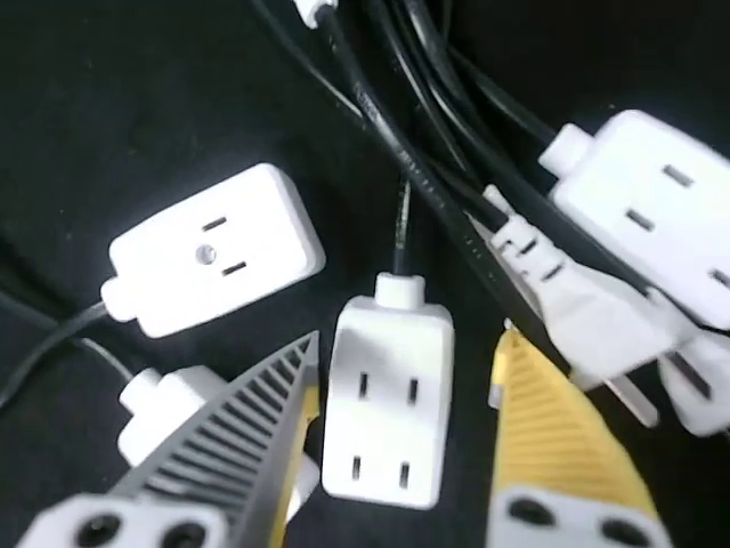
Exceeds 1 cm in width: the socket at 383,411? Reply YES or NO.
YES.
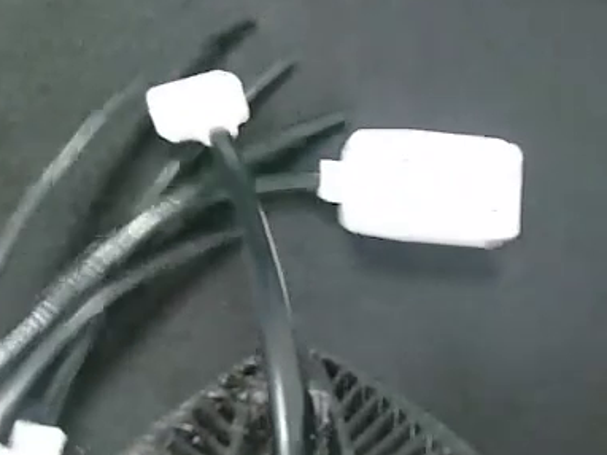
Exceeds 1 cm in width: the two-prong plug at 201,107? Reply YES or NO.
YES.
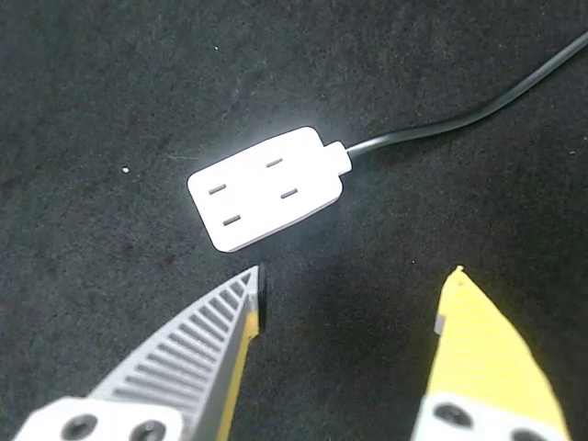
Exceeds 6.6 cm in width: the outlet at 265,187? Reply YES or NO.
NO.
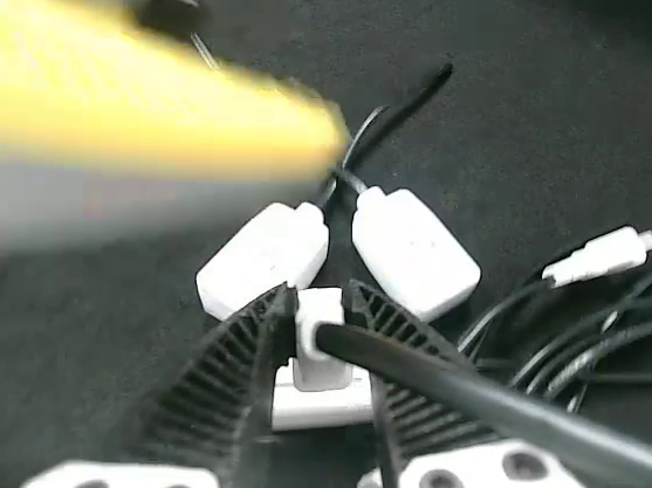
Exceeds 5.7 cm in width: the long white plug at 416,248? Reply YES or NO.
NO.
